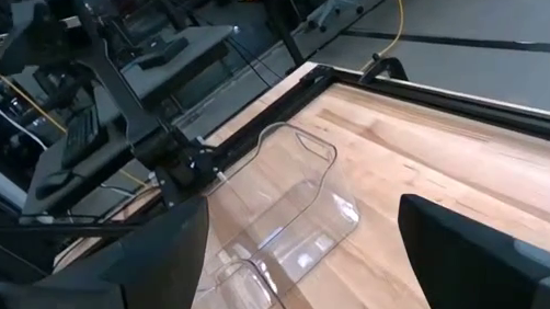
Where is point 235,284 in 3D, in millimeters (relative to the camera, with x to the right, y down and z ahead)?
(-53, 172, 473)

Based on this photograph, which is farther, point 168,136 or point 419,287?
point 168,136

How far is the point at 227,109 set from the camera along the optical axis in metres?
3.311

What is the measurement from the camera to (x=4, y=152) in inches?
125.98

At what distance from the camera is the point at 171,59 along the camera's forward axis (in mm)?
1125

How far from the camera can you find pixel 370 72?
66.0 cm

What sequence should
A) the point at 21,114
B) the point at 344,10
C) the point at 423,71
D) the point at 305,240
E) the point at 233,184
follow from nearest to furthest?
the point at 305,240
the point at 233,184
the point at 423,71
the point at 21,114
the point at 344,10

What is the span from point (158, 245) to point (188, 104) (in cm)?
374.0

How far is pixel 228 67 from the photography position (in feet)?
12.117

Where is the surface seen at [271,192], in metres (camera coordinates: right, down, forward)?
(-0.006, 0.062, 0.585)

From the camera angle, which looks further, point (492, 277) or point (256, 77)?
point (256, 77)

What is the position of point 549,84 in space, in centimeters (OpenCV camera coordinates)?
(127.9, -32.5, 164.1)

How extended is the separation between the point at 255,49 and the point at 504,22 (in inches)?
89.99

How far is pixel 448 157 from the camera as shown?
45.3 cm

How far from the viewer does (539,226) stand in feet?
1.099

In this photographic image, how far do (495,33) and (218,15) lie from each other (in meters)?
2.396

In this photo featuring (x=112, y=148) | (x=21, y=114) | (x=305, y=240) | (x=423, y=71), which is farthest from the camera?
(x=21, y=114)

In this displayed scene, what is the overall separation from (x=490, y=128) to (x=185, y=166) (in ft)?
1.679

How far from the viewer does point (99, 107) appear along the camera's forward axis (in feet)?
3.720

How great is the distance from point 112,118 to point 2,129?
293.8 centimetres

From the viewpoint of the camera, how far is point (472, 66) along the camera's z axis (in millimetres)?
2034

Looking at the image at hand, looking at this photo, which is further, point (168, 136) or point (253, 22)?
point (253, 22)

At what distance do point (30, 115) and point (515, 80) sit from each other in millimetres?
3680
